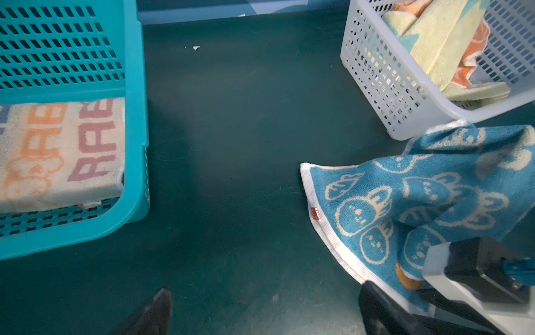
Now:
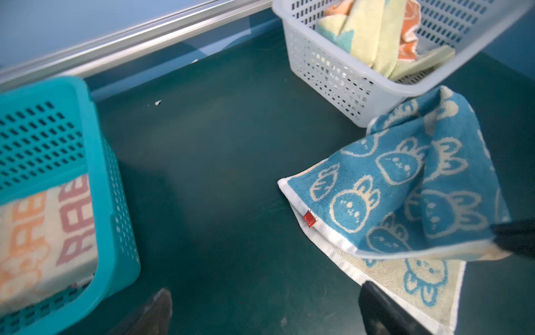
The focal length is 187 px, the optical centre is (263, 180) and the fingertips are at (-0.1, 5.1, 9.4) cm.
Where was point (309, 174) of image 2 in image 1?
[333, 172]
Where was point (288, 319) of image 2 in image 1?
[280, 297]
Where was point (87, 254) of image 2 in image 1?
[101, 178]
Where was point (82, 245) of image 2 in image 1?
[96, 168]
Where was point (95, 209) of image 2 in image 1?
[128, 135]
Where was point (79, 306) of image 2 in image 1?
[98, 224]
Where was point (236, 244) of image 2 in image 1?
[245, 214]
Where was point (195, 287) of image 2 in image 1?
[198, 243]
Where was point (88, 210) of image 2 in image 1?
[110, 135]
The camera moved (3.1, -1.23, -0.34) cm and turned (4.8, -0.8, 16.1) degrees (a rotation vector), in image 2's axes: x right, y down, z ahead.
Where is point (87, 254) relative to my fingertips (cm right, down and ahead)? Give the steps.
In image 1: (101, 178)
Lens distortion: small
With the camera's turn undone = (101, 178) rotated by (-4.8, 0.8, -16.1) degrees = (111, 238)
Parallax in x = 111 − 87 = 24 px
Pixels from centre = 111 − 263 = -152 px
Depth = (focal length × move right − pixels from centre × move ahead) / parallax = (187 × 3.1 − (-152) × (-0.34)) / 24 = (579.7 − 51.68) / 24 = 528.02 / 24 = 22.0 cm
Right of the camera ≈ -20.8 cm
Down from the camera ≈ 8.0 cm
From the fingertips = (right, down, depth) − fingertips = (-20.8, 8.0, 22.0) − (-0.1, 5.1, 9.4) = (-20.7, 2.9, 12.6) cm
Between the fingers? no
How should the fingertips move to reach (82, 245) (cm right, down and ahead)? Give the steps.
In image 1: (96, 168)
Lens distortion: small
With the camera's turn undone = (96, 168) rotated by (-4.8, 0.8, -16.1) degrees = (105, 230)
Parallax in x = 105 − 82 = 23 px
Pixels from centre = 105 − 263 = -158 px
Depth = (focal length × move right − pixels from centre × move ahead) / parallax = (187 × 3.1 − (-158) × (-0.34)) / 23 = (579.7 − 53.72) / 23 = 525.98 / 23 = 22.9 cm
Right of the camera ≈ -22.3 cm
Down from the camera ≈ 7.3 cm
From the fingertips = (right, down, depth) − fingertips = (-22.3, 7.3, 22.9) − (-0.1, 5.1, 9.4) = (-22.2, 2.2, 13.5) cm
Between the fingers? no
